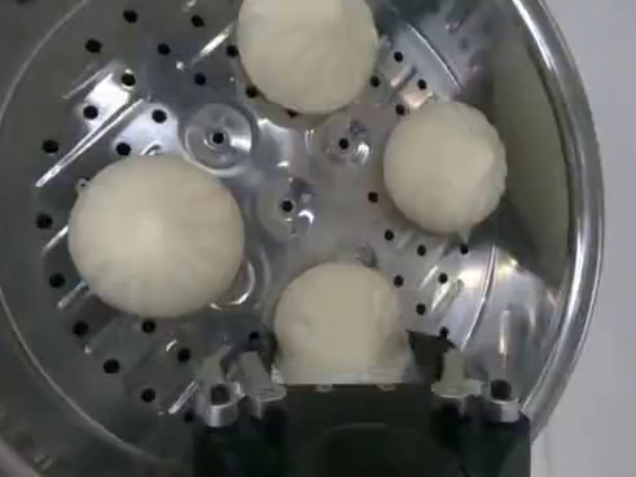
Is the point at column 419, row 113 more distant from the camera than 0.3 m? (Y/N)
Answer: N
